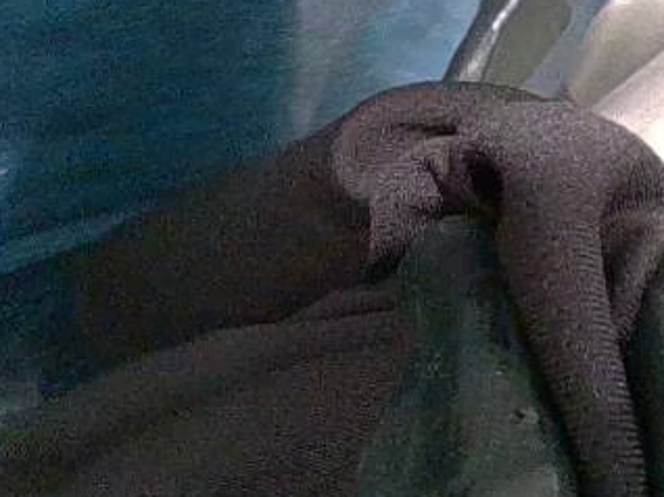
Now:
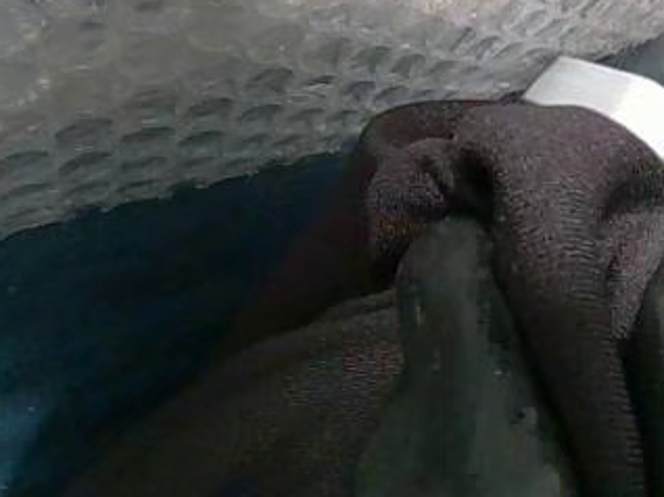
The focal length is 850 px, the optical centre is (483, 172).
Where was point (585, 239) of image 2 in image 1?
on the gripper
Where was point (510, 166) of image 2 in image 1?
on the gripper
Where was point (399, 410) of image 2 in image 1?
on the gripper
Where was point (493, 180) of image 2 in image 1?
on the gripper
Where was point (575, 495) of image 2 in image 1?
on the gripper
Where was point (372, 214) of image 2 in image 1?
on the gripper
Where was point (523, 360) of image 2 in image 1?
on the gripper
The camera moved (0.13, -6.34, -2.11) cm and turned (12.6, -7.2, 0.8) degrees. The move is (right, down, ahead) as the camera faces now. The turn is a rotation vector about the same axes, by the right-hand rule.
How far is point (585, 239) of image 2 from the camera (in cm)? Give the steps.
Same point in image 1: it moves with the camera, so can't triangulate
Depth ≈ 7.3 cm
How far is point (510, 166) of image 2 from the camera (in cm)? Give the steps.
Same point in image 1: it moves with the camera, so can't triangulate
Depth ≈ 8.2 cm
